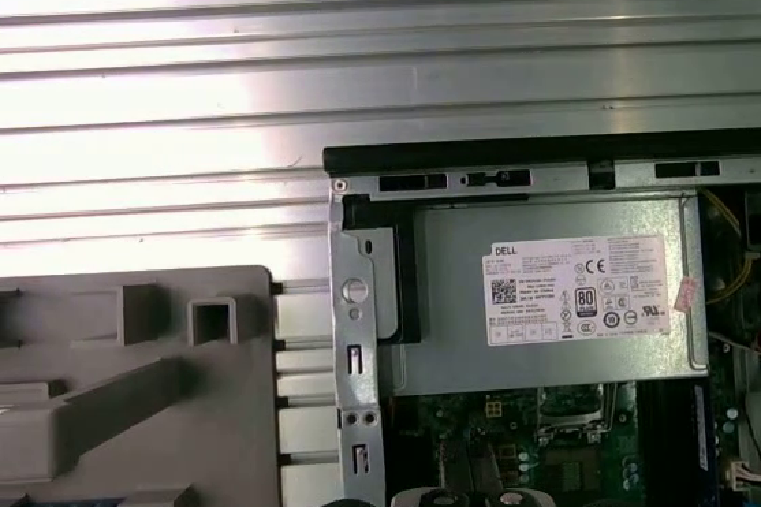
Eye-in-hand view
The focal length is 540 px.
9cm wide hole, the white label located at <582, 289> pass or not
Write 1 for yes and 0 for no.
1
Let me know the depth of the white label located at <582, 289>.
22.6cm.
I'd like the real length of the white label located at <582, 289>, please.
7.8cm.
